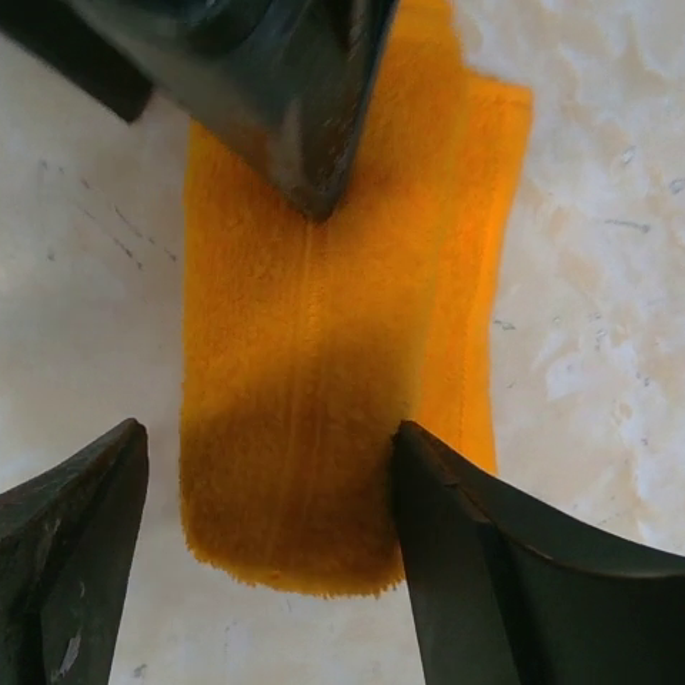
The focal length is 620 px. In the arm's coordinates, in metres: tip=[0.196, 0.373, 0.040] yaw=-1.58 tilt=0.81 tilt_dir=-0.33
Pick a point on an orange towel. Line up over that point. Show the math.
Orange towel: at (334, 331)
Going straight down, the gripper lands at: (270, 431)
Gap right in the image ~ 0.008 m
Gap up in the image ~ 0.025 m
Image right, in the arm's axes = (cos(yaw), sin(yaw)) = (cos(-1.58), sin(-1.58)) = (-0.009, -1.000)
Image up, in the arm's axes = (-sin(yaw), cos(yaw)) = (1.000, -0.009)
Move = gap right * image right + gap up * image up = 0.008 * (-0.009, -1.000) + 0.025 * (1.000, -0.009) = (0.025, -0.008) m
Target = tip + move = (0.196, 0.373) + (0.025, -0.008) = (0.221, 0.365) m
Distance to move = sqrt(0.025**2 + (-0.008)**2) = 0.026 m
Already lined up (within 0.02 m)? 0.026 >= 0.02, so no
